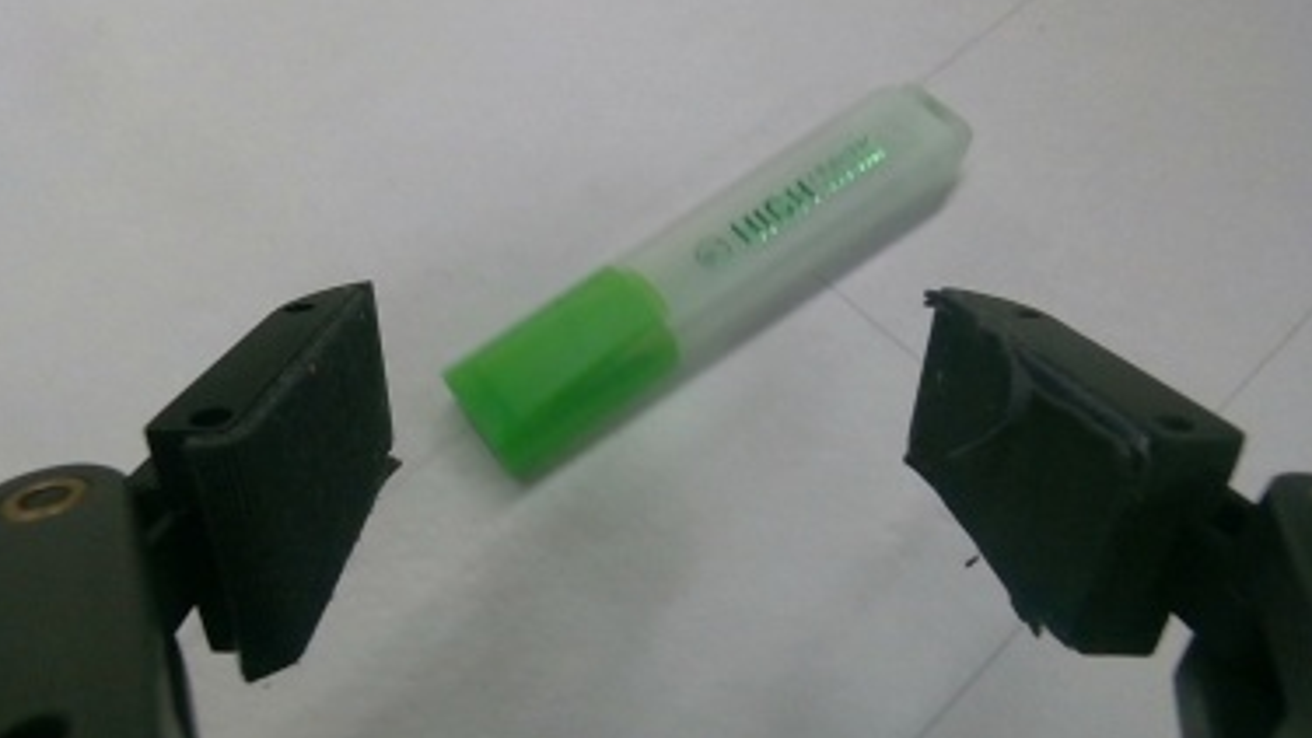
The green-capped translucent highlighter pen located at (680, 292) is roughly 1 in across.
The distance between the lens and the green-capped translucent highlighter pen located at (680, 292) is 6 in.
